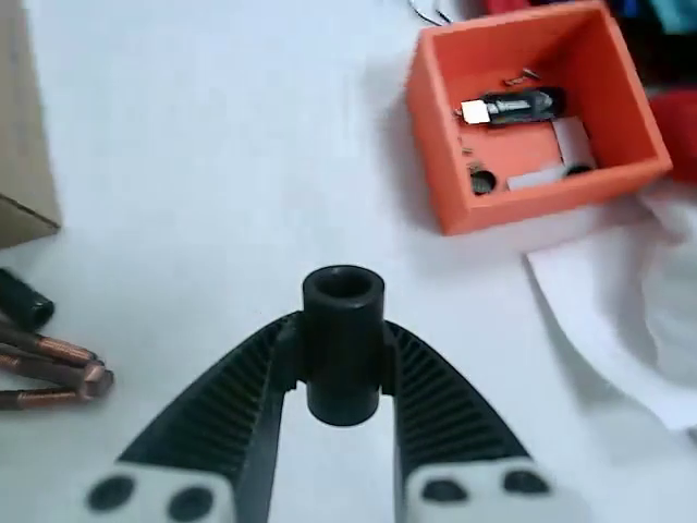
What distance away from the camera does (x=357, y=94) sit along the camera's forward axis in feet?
0.953

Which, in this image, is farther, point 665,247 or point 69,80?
point 69,80

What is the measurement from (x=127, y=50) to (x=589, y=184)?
269 millimetres

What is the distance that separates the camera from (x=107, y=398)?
25.0cm

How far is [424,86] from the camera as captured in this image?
254 mm

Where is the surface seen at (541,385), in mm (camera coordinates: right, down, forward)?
(95, 64, 254)

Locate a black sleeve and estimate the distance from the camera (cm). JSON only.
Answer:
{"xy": [343, 365], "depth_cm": 12.3}

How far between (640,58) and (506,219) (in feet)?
0.387

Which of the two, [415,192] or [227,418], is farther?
[415,192]

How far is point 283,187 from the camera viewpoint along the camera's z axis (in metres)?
0.277

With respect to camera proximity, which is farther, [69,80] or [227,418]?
[69,80]

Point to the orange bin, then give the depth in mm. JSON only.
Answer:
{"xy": [545, 196], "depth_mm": 230}

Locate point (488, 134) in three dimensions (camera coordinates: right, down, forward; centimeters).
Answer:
(7.4, -7.3, 28.1)

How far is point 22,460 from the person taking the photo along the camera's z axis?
243 mm

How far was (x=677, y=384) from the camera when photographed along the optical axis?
9.33 inches

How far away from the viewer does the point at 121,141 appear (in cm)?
28.1

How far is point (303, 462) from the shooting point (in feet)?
0.801

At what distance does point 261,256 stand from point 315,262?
29mm

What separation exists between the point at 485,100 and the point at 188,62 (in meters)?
0.175
